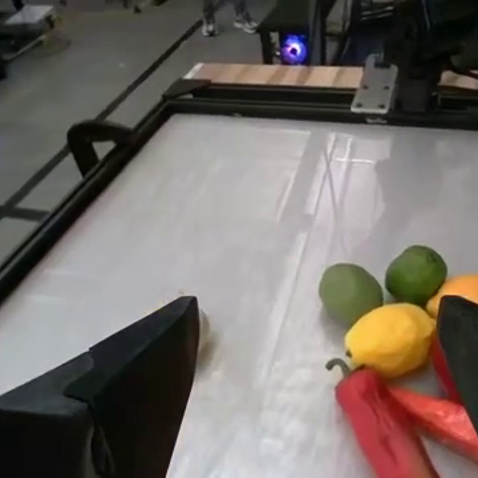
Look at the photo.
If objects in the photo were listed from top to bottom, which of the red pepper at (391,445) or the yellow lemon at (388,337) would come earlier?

the yellow lemon

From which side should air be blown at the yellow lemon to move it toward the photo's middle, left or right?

right

